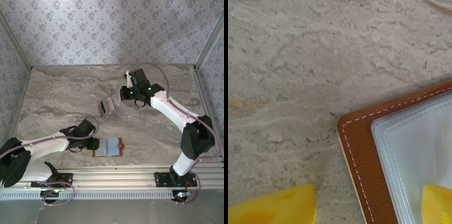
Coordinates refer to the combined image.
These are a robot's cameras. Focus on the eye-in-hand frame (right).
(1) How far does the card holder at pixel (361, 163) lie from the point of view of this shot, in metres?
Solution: about 0.09 metres
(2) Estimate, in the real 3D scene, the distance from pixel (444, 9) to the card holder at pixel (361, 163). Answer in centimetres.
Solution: about 7 centimetres
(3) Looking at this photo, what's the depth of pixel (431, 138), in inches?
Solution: about 3 inches
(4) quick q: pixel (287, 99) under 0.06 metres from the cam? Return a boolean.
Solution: false
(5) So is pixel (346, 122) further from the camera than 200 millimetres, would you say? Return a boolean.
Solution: false
